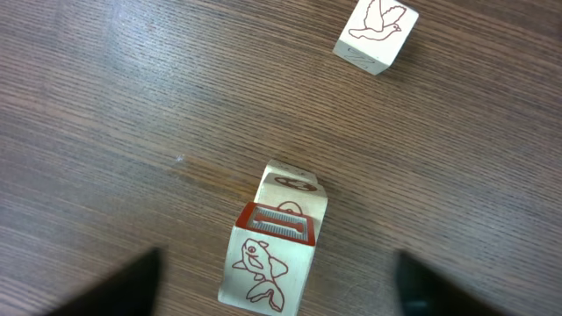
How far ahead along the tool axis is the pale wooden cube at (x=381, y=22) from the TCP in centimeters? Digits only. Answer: 8.9
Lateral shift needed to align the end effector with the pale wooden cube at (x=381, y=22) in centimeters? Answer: right 5.2
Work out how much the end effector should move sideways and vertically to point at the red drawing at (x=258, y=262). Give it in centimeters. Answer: left 0.7; down 0.5
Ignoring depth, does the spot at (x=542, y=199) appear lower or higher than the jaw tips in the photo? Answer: higher
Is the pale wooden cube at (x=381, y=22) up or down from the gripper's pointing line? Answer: up
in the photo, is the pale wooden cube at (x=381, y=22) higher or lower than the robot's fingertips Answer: higher
